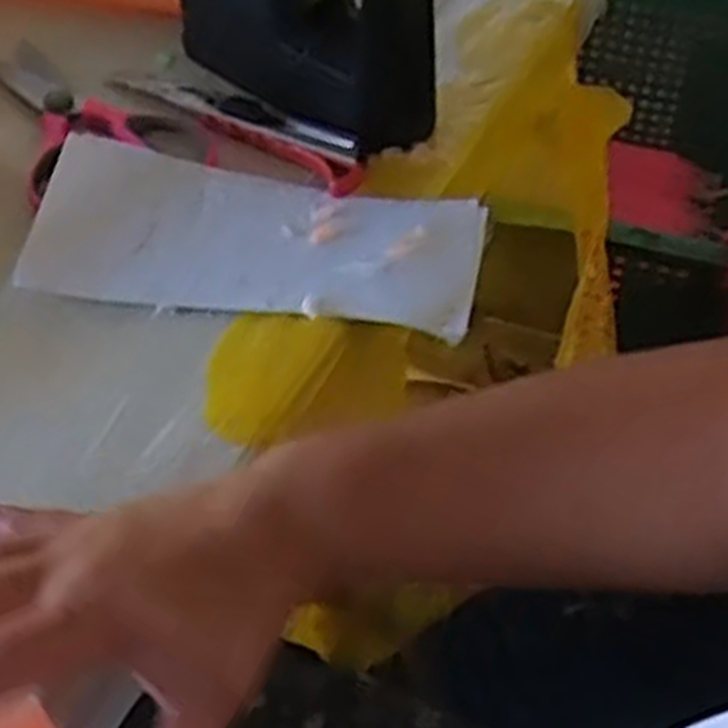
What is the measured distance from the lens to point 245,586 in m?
0.37

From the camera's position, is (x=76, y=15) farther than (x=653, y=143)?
No

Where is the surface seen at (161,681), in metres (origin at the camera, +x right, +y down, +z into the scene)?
(-0.065, 0.101, 0.359)

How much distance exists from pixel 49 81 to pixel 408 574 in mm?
434

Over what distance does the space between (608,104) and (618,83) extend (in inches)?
16.27

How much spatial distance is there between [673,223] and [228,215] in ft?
2.18

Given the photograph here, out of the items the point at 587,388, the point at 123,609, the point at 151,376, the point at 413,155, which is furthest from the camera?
the point at 413,155

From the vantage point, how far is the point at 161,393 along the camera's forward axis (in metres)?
0.48

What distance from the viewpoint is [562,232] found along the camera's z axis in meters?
0.80

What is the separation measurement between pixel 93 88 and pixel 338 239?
22.4cm

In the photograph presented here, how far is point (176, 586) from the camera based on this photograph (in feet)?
1.20

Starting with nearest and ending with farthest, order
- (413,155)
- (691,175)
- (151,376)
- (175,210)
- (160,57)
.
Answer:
(151,376) < (175,210) < (413,155) < (160,57) < (691,175)

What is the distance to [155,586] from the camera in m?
0.36

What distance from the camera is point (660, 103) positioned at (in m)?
1.10

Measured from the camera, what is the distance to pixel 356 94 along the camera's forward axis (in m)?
0.62

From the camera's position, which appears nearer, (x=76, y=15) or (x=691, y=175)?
(x=76, y=15)

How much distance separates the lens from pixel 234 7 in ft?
2.08

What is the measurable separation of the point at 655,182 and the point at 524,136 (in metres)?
0.41

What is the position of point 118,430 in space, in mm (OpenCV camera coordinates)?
(-103, 28, 469)

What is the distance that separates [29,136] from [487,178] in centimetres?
31.0

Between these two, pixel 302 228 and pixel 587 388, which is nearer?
pixel 587 388

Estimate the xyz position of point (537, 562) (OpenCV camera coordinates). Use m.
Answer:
(0.060, 0.069, 0.403)

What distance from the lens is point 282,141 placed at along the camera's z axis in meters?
0.62
